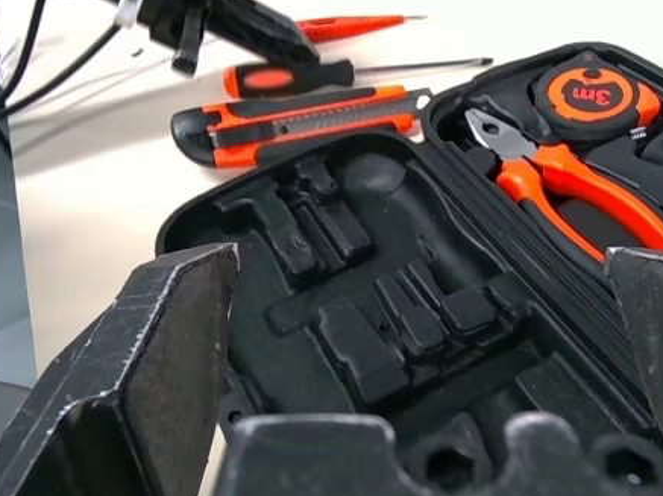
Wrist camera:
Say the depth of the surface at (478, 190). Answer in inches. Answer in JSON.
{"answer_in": 11.0}
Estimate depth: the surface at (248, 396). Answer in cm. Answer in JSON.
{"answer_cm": 23.7}
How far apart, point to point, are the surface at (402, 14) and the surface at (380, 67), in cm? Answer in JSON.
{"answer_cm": 7.4}
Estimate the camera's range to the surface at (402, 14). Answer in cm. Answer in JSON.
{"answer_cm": 44.8}
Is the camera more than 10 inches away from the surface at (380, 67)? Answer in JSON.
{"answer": true}
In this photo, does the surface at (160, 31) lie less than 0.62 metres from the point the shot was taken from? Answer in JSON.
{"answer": true}
